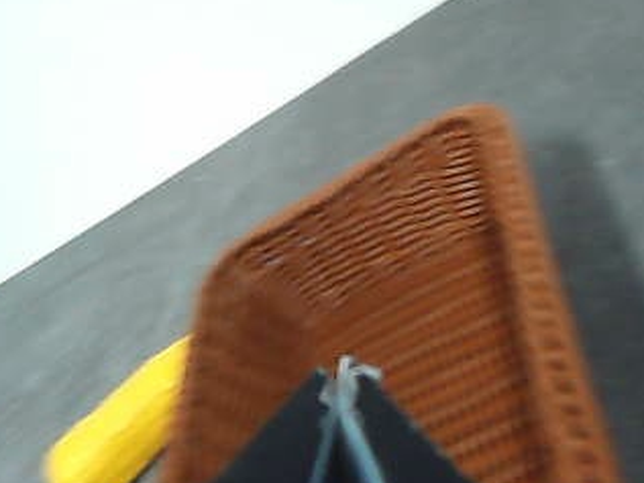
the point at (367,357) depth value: 45.0 cm
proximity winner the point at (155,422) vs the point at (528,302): the point at (528,302)
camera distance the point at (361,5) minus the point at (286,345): 26.2 cm
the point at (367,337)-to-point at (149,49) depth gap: 31.8 cm
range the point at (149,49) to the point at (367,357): 43.1 cm
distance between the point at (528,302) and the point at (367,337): 15.0 cm
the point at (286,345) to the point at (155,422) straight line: 9.6 cm
